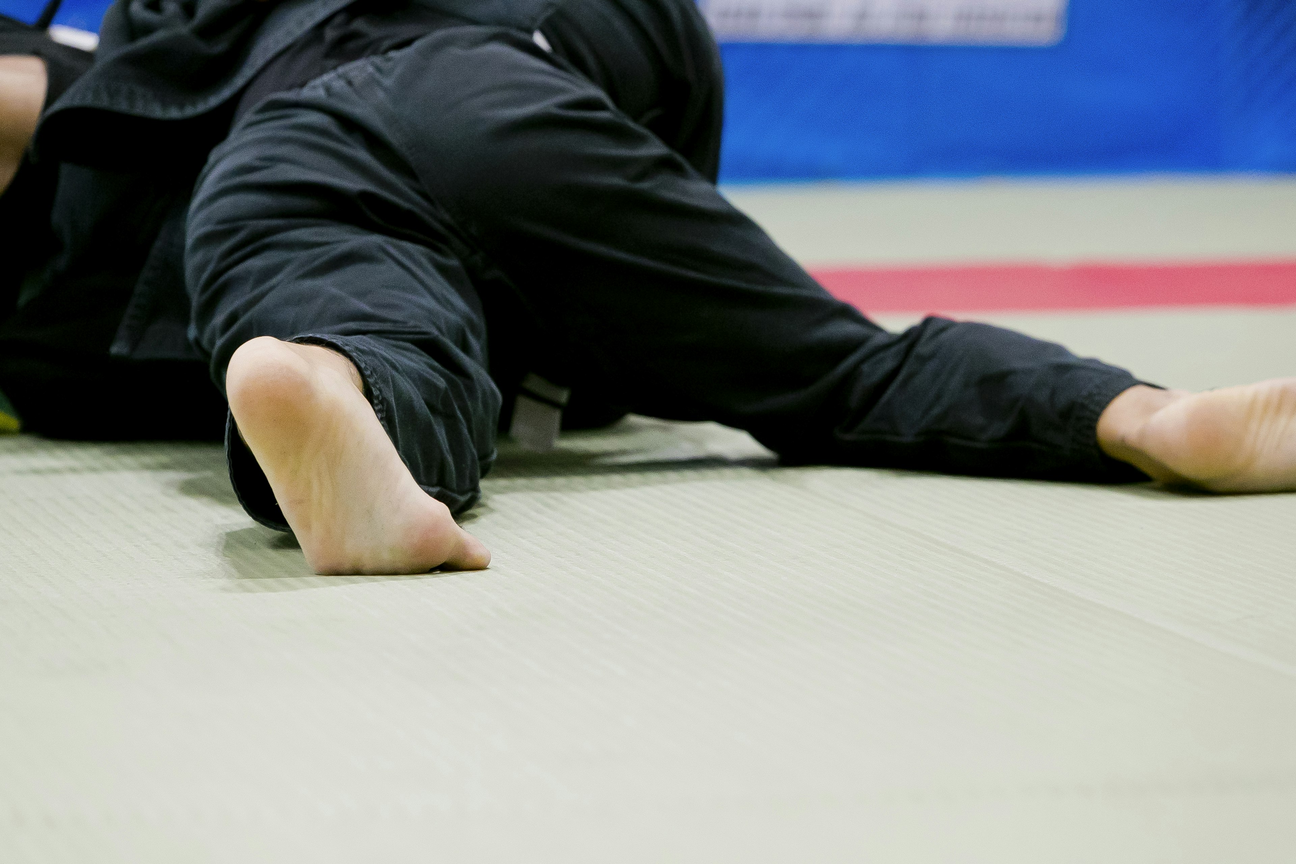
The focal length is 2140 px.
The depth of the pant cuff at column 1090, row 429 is 1.804 m.
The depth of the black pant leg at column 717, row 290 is 1.833 m.
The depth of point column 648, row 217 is 1.820 m.
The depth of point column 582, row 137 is 1.808 m.
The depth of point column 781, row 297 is 1.851 m.
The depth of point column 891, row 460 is 1.895 m.
